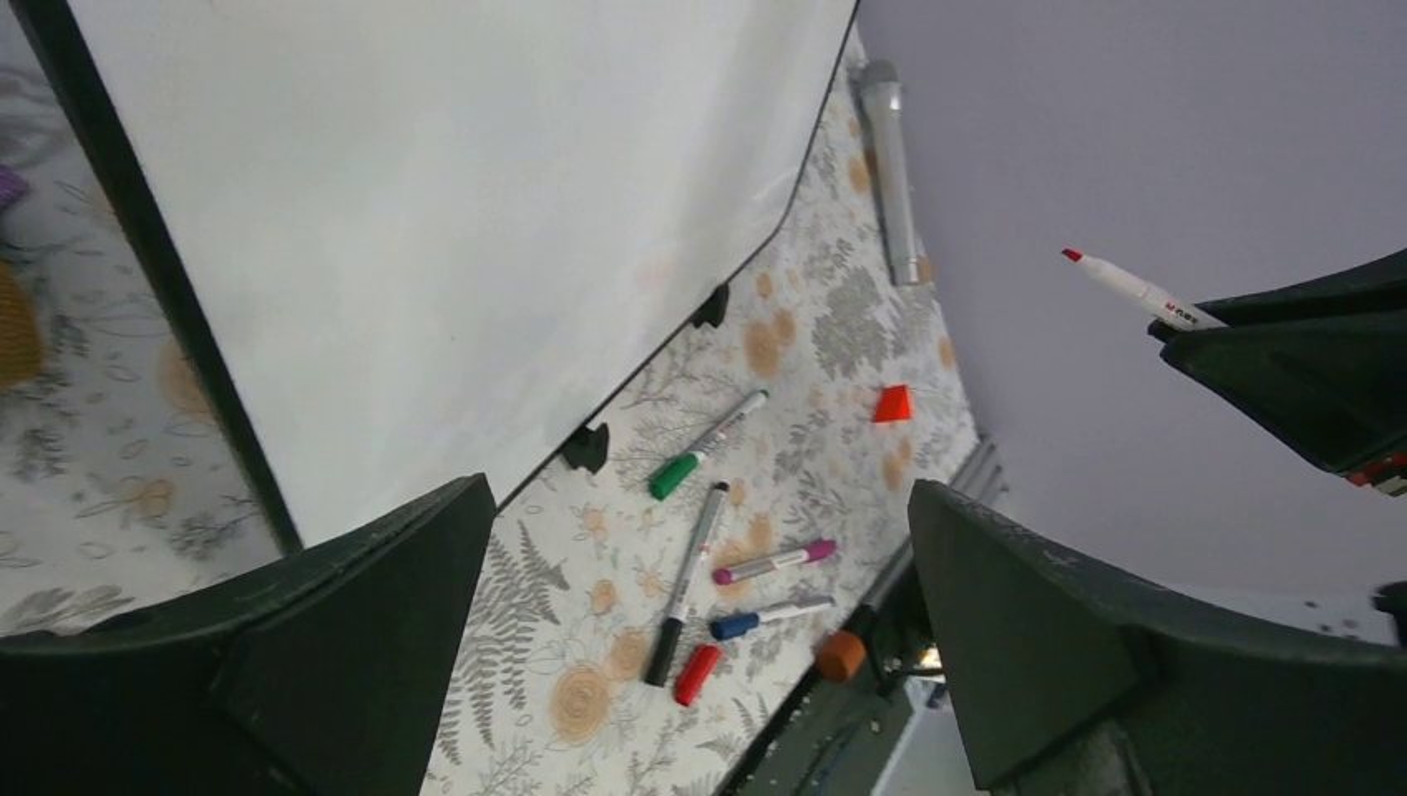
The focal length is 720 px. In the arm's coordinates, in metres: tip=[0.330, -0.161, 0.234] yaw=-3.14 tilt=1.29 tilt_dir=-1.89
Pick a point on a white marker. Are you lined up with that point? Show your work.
White marker: pixel (1145, 294)
Going straight down, the gripper lands at: (304, 548)
Offset right in the picture: about 0.182 m
Offset up in the picture: about 0.091 m
Picture right, in the arm's axes = (cos(yaw), sin(yaw)) = (cos(-3.14), sin(-3.14)) = (-1.000, -0.002)
Picture up, in the arm's axes = (-sin(yaw), cos(yaw)) = (0.002, -1.000)
Move = offset right * picture right + offset up * picture up = 0.182 * (-1.000, -0.002) + 0.091 * (0.002, -1.000) = (-0.182, -0.091) m
Target = tip + move = (0.330, -0.161) + (-0.182, -0.091) = (0.148, -0.252) m
Length of the move = sqrt((-0.182)^2 + (-0.091)^2) = 0.203 m
Lined up (within 0.02 m)? 0.203 >= 0.02, so no
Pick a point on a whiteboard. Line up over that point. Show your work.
Whiteboard: pixel (472, 183)
Going straight down, the gripper lands at: (304, 548)
Offset right in the picture: about -0.022 m (measured in the arm's xy plane; from this camera angle, the point appears right of the landing spot)
Offset up in the picture: about 0.095 m
Picture right, in the arm's axes = (cos(yaw), sin(yaw)) = (cos(-3.14), sin(-3.14)) = (-1.000, -0.002)
Picture up, in the arm's axes = (-sin(yaw), cos(yaw)) = (0.002, -1.000)
Move = offset right * picture right + offset up * picture up = -0.022 * (-1.000, -0.002) + 0.095 * (0.002, -1.000) = (0.022, -0.095) m
Target = tip + move = (0.330, -0.161) + (0.022, -0.095) = (0.352, -0.256) m
Length of the move = sqrt(0.022^2 + (-0.095)^2) = 0.098 m
Already lined up (within 0.02 m)? 0.098 >= 0.02, so no
